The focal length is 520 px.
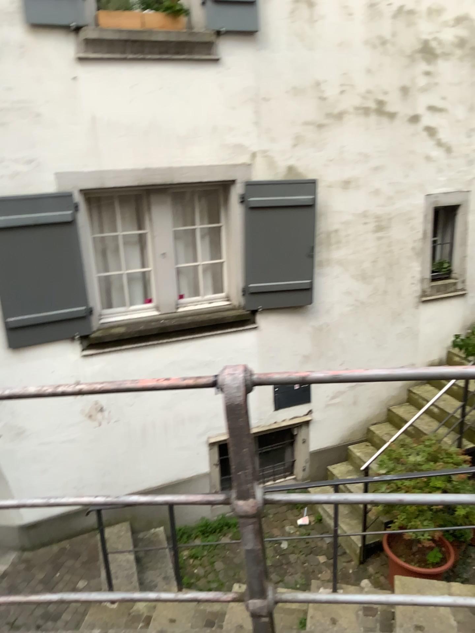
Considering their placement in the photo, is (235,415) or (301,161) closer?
(235,415)

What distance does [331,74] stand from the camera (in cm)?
477

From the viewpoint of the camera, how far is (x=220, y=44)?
14.2 ft

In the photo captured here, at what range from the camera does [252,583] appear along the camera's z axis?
136 cm

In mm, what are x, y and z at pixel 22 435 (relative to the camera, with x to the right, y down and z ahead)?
(-1854, 1034, 4500)

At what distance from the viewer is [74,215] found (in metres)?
4.23

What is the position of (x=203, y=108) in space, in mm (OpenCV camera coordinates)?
(-299, -1730, 4410)

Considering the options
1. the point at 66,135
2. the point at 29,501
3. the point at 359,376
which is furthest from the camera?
the point at 66,135

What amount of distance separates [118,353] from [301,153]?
248 cm

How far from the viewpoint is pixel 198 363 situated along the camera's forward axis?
4941 millimetres

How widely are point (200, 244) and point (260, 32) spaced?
188 cm

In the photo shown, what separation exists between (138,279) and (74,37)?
2.00 m

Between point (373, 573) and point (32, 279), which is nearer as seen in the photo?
point (373, 573)

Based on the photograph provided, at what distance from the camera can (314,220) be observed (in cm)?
500

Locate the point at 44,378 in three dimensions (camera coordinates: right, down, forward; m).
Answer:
(-1.59, 0.52, 4.32)

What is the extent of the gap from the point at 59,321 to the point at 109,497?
128 inches

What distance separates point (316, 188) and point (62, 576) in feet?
13.5

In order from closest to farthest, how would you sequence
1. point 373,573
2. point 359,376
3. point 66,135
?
point 359,376, point 373,573, point 66,135

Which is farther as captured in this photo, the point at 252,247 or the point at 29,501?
the point at 252,247

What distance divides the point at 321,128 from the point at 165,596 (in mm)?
4333

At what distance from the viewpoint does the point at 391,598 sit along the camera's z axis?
1.47 meters

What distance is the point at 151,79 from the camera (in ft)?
13.8

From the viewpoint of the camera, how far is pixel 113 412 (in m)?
4.66
